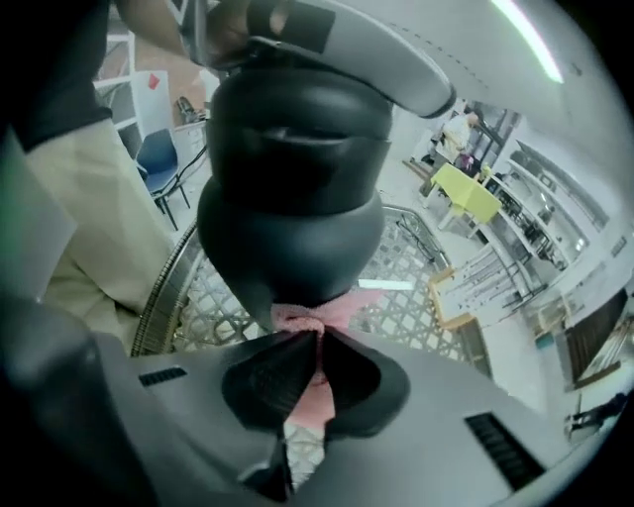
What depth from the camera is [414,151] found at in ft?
11.65

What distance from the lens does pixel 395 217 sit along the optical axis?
0.40 metres

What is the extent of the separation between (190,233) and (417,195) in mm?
2987

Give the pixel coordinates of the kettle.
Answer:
(292, 178)

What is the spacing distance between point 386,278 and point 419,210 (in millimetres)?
2210

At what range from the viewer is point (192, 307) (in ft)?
0.59

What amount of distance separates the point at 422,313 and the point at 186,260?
0.44 meters

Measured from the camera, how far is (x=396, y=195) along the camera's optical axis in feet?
6.75

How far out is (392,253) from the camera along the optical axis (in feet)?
1.04

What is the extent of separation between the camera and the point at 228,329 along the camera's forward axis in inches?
6.88

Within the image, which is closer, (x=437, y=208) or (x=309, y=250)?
(x=309, y=250)

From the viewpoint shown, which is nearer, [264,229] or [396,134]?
[264,229]

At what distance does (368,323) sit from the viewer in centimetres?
21.4

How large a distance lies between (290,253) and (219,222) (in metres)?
0.05

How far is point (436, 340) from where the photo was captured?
0.20 m

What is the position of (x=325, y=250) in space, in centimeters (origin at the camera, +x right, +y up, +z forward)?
(0.3, 0.2, 8.2)

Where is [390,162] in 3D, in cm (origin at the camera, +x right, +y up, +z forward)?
(187.8, 243.1, 341.2)

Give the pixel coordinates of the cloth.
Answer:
[315,320]

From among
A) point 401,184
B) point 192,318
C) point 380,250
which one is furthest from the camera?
point 401,184
